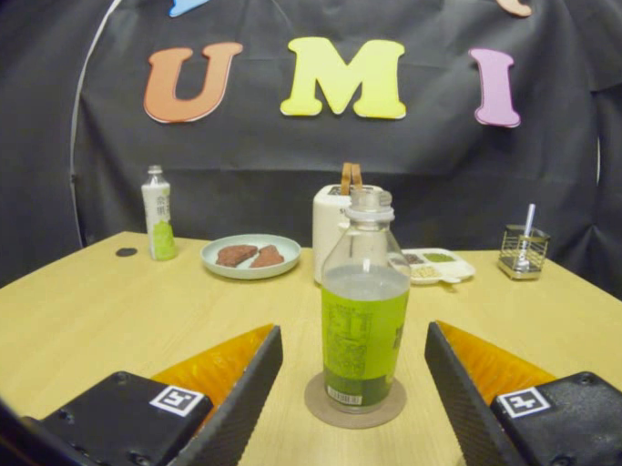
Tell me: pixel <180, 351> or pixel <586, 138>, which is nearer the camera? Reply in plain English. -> Comparing pixel <180, 351> with pixel <586, 138>, the nearer to the camera is pixel <180, 351>.
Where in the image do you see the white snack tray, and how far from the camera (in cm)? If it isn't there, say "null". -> <441, 264>, 49.3 cm
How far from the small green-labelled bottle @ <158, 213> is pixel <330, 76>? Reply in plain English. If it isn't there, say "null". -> The small green-labelled bottle @ <158, 213> lies at a distance from pixel <330, 76> of about 56.2 cm.
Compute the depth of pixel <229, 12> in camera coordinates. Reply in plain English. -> Measured from the camera, pixel <229, 12> is 60.1 cm away.
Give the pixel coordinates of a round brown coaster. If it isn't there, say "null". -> <355, 418>
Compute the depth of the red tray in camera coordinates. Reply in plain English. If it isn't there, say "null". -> null
